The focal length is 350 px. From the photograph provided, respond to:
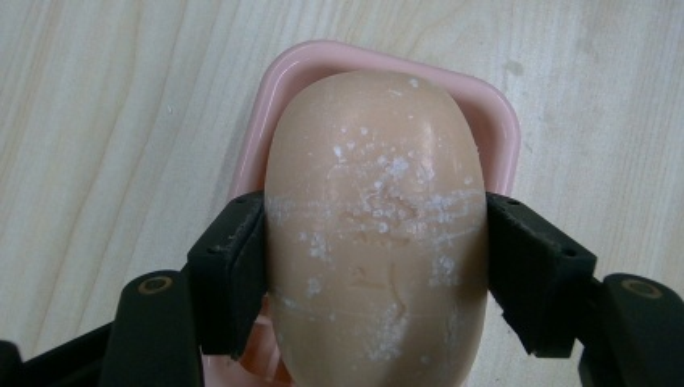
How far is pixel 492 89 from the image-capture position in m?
0.112

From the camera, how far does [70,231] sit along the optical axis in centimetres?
13.9

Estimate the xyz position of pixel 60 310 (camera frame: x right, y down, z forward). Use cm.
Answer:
(-11.1, 4.7, 13.7)

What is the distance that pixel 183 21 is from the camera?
0.472 feet

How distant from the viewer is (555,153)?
5.63 inches

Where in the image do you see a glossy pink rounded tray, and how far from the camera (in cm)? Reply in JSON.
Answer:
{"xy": [500, 134], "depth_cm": 11.2}

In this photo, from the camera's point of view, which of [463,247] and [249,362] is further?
[249,362]

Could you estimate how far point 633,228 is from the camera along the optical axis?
14.2cm

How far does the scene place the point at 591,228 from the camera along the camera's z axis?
14.1 cm

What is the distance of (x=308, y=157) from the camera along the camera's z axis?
7.6 cm

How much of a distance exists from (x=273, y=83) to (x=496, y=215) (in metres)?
0.077

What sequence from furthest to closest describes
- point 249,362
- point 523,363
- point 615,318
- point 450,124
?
point 523,363
point 249,362
point 450,124
point 615,318

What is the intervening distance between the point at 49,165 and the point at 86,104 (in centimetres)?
2.9

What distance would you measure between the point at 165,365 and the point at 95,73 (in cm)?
14.1

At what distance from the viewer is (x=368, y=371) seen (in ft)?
0.234

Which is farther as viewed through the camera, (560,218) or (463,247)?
(560,218)

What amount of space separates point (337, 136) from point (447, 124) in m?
0.025

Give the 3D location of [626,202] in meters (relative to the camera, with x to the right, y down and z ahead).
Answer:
(0.118, 0.004, 0.142)
